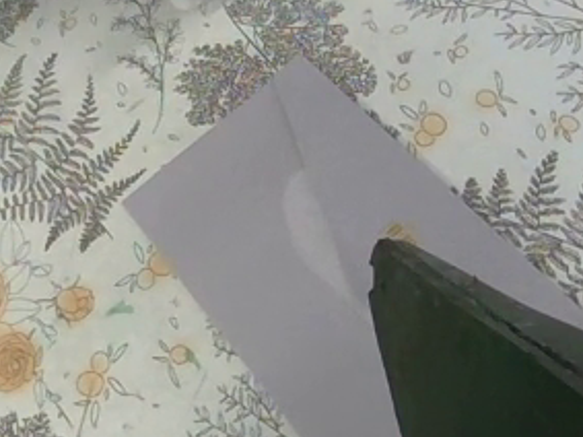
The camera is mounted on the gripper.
Comparing the surface at x=569, y=378 with the surface at x=295, y=293, the object at greater depth is the surface at x=295, y=293.
Comparing the surface at x=242, y=40 with the surface at x=95, y=419, the object at greater depth is the surface at x=242, y=40.
As the crow flies, the surface at x=569, y=378 to the surface at x=507, y=93 is 31.5 cm.
The camera is separated from the surface at x=507, y=93 by 39.6 cm.
Measured point to point, the surface at x=139, y=310 and the surface at x=242, y=40 are 14.3 cm apart.
The vector from the surface at x=295, y=376 to the surface at x=95, y=419 has a length of 8.7 cm.
From the lens, the surface at x=295, y=376 is about 36.5 cm away.
The surface at x=139, y=310 appears at a camera distance of 39.2 cm.
